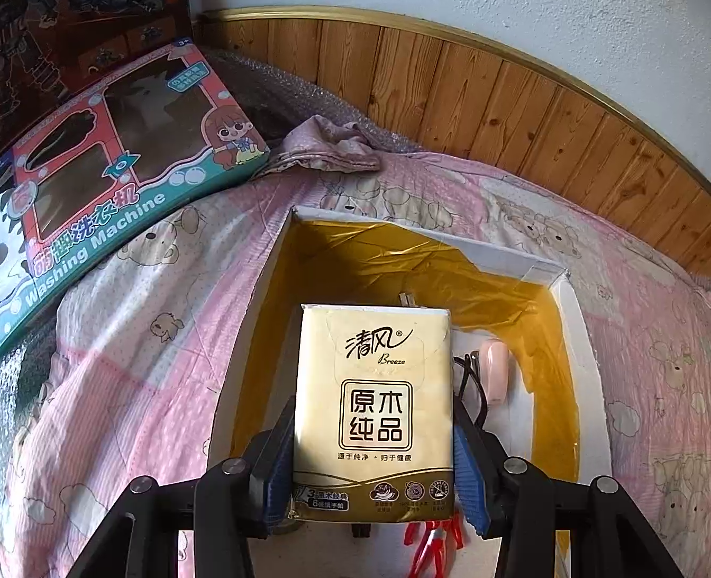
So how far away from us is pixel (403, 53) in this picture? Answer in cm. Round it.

Roughly 40 cm

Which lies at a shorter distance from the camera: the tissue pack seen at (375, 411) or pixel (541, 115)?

The tissue pack seen at (375, 411)

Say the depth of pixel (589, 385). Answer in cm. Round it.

Roughly 17 cm

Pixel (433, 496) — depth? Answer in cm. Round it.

Roughly 8 cm

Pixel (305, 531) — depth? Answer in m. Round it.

Roughly 0.20 m

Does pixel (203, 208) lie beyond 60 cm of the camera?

Nope

